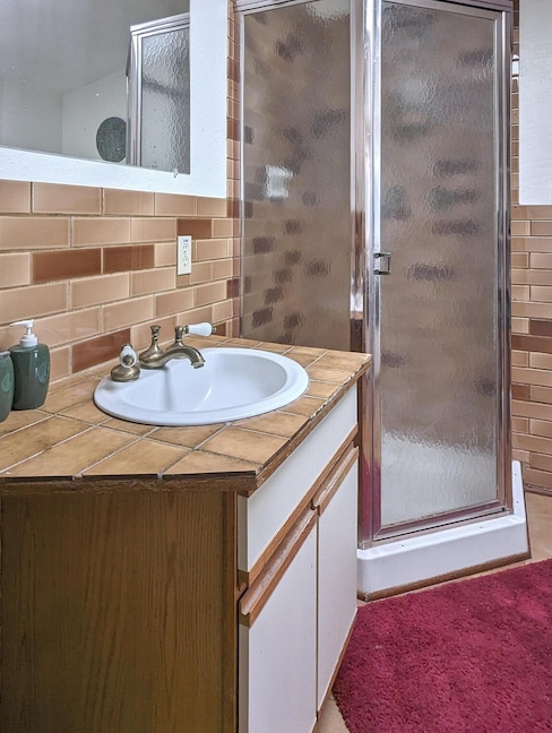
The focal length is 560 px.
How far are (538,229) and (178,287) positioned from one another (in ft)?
5.57

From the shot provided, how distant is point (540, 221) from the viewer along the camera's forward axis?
241 cm

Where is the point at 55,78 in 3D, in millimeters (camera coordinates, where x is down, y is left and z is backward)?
(-572, 437, -1054)

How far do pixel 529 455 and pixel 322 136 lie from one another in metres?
1.73

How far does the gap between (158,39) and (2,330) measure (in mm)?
865

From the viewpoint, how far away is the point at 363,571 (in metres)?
1.79

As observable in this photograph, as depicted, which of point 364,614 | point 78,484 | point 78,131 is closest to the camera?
point 78,484

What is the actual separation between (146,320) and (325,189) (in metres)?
0.77

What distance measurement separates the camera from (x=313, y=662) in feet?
3.88

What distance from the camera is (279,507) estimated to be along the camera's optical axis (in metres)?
0.96

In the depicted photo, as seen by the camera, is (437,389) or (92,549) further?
(437,389)

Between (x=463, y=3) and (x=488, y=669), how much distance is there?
196cm

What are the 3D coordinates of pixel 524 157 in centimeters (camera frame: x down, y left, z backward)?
(-90, -106, -240)

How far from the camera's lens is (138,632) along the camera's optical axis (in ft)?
2.87

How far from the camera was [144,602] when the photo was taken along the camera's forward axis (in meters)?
0.87

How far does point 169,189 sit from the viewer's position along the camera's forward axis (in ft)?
4.76

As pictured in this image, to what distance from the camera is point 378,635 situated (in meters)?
1.64

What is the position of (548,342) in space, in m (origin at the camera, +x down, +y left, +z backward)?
(-0.11, -1.18, -2.49)

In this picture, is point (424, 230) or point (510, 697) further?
point (424, 230)

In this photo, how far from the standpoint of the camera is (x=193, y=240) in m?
1.60

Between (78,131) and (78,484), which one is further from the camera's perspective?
(78,131)

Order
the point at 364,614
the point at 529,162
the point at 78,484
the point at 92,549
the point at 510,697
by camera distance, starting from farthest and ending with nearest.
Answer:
the point at 529,162, the point at 364,614, the point at 510,697, the point at 92,549, the point at 78,484

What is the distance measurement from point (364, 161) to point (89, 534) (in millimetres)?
1338
